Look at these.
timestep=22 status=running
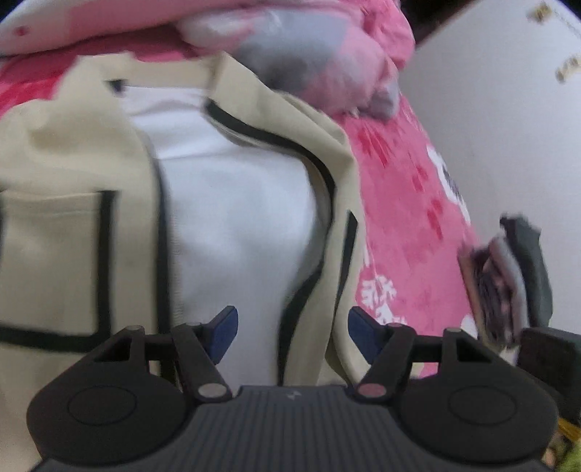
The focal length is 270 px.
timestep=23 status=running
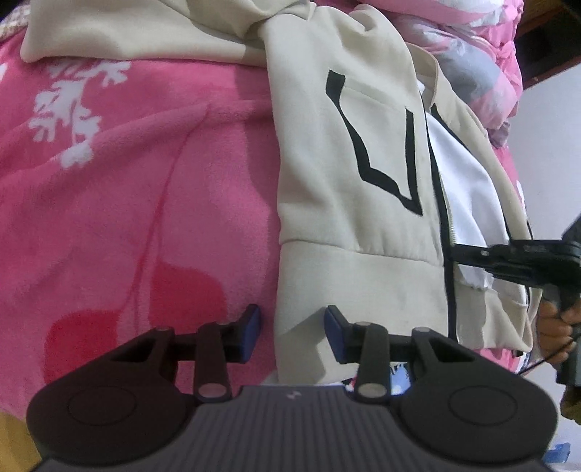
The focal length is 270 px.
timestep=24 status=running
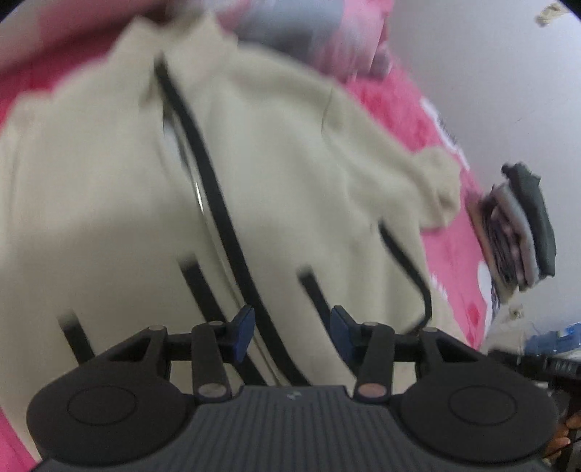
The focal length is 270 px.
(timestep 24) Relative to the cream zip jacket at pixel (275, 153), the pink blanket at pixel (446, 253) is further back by fourteen centimetres.
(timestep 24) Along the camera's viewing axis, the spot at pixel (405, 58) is one hundred twenty-two centimetres out.
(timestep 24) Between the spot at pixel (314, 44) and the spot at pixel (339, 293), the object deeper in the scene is the spot at pixel (314, 44).
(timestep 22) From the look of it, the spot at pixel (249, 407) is five centimetres from the camera.
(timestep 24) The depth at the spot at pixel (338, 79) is thirty-seven centimetres.
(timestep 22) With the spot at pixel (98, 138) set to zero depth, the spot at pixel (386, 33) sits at forty-two centimetres.
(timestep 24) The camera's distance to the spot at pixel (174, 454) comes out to four centimetres.
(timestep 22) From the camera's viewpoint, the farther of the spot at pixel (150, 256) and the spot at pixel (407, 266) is the spot at pixel (407, 266).
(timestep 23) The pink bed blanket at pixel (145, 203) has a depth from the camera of fourteen centimetres.
